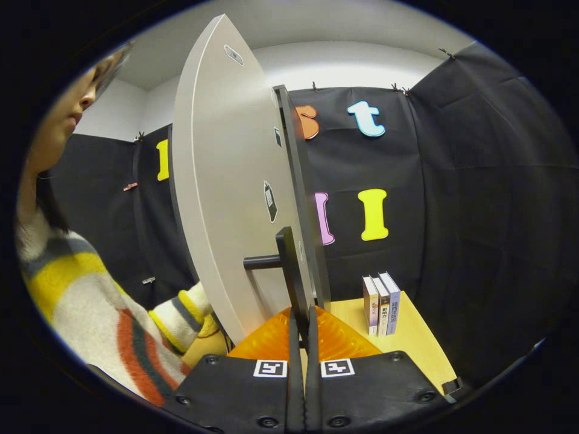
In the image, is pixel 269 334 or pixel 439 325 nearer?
pixel 269 334

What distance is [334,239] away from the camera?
3.010 ft

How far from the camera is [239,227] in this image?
12.4 cm

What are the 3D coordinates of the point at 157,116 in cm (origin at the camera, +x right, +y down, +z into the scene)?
(-95.1, -81.0, 94.5)

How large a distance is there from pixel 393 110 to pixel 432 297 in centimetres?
119.9

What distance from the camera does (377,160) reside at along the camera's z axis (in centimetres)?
84.4

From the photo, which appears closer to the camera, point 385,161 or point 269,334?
point 269,334

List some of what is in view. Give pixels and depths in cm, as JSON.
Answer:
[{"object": "door", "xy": [229, 199], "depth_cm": 11.7}]

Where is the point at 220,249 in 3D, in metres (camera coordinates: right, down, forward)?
(-0.037, 0.019, 0.097)

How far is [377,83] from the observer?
0.793 m

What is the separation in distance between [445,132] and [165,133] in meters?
1.549

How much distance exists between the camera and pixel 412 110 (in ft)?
2.462

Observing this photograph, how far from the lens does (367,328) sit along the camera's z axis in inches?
21.30

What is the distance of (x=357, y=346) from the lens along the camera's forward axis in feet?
0.240

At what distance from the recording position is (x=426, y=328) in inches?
17.02

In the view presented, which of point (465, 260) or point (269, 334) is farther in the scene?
point (465, 260)

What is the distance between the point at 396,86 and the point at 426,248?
1086 mm

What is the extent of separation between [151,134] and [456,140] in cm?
172.7
